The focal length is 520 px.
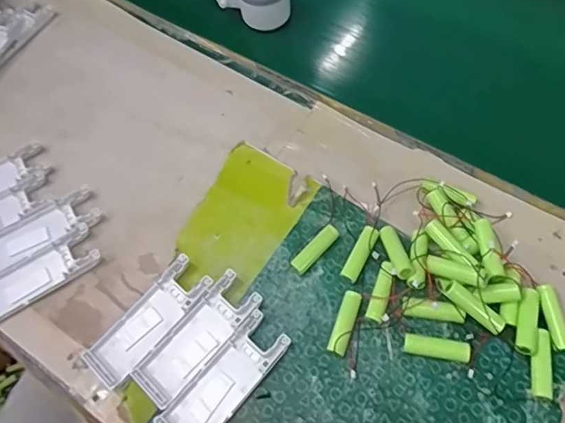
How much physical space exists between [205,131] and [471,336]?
1.008 ft

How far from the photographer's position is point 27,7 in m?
0.61

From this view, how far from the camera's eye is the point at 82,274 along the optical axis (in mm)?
467

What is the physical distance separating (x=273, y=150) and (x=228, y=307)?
0.502 feet

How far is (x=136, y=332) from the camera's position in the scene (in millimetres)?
442

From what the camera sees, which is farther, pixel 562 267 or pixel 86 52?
pixel 86 52

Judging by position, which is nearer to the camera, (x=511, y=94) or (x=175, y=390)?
(x=175, y=390)

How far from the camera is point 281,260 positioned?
1.516ft

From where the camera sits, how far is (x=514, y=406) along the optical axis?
15.59 inches

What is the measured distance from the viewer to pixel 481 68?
2.122 ft

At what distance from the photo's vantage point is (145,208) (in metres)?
0.50

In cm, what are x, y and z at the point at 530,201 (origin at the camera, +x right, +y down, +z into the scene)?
(22.5, -1.0, 46.2)

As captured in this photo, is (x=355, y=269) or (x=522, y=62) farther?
(x=522, y=62)

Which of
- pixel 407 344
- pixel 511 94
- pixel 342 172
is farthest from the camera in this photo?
pixel 511 94

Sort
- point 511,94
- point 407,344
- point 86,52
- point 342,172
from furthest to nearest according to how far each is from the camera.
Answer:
1. point 511,94
2. point 86,52
3. point 342,172
4. point 407,344

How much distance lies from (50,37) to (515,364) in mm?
582

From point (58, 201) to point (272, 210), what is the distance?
0.652ft

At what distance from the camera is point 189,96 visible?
540mm

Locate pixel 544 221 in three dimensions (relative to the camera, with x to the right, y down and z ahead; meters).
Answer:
(0.231, 0.008, 0.451)

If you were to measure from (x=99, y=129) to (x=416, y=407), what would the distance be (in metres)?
0.38

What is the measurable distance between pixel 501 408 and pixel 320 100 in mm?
316

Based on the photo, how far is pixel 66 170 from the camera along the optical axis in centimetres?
51.9

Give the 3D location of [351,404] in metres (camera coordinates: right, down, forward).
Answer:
(0.052, 0.140, 0.410)
